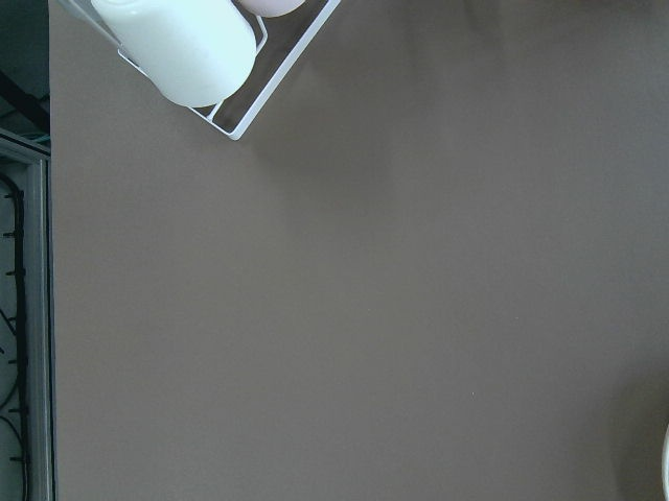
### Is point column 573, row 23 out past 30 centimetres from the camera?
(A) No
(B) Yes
(B) Yes

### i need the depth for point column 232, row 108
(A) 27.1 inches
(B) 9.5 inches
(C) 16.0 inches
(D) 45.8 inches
(C) 16.0 inches

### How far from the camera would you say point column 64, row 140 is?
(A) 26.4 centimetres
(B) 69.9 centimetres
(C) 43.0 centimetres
(C) 43.0 centimetres

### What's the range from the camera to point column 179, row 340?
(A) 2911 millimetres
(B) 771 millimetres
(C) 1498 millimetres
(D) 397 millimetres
(D) 397 millimetres

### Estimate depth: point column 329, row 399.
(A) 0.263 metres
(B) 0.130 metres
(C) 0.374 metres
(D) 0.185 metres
(C) 0.374 metres

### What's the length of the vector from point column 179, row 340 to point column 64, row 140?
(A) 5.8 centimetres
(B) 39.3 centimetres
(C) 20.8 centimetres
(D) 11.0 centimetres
(C) 20.8 centimetres

